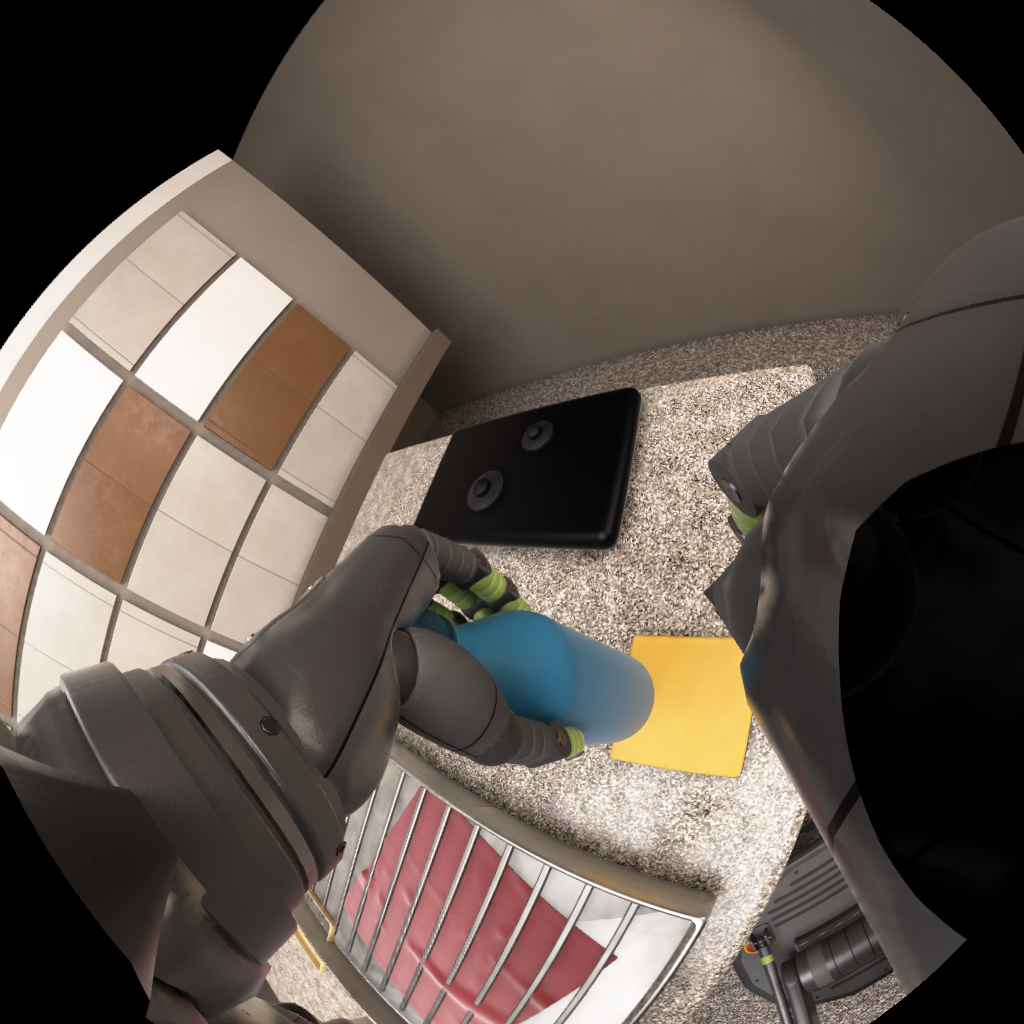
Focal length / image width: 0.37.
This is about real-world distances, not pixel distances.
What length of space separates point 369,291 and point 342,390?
0.41m

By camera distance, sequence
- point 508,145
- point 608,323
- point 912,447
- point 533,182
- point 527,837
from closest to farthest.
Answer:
1. point 912,447
2. point 527,837
3. point 508,145
4. point 533,182
5. point 608,323

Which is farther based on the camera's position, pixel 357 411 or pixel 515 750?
pixel 357 411

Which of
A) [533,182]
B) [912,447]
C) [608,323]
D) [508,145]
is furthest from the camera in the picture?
[608,323]

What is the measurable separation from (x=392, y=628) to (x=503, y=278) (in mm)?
1891

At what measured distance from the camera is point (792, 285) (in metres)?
1.06

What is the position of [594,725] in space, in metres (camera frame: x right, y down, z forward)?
(0.042, 0.108, 0.167)

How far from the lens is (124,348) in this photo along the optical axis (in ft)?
1.73

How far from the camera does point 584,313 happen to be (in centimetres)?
164.8

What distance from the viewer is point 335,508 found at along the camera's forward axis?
3.341 feet

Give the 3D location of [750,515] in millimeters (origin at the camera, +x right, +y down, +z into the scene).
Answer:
(51, 1, 70)

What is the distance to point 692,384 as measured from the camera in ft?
1.53

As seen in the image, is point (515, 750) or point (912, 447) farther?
point (515, 750)

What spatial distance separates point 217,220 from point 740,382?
1.45 meters

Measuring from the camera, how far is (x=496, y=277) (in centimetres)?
158.8

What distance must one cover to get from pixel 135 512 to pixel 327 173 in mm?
1689

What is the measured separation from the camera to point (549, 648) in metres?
0.15

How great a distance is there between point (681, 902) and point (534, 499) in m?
0.49

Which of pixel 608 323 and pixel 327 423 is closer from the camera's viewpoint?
pixel 327 423

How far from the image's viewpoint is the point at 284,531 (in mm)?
916

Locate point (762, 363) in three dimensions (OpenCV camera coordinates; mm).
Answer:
(1054, -625, 1255)

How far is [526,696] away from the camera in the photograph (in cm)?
13.7

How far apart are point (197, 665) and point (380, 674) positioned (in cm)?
4.1
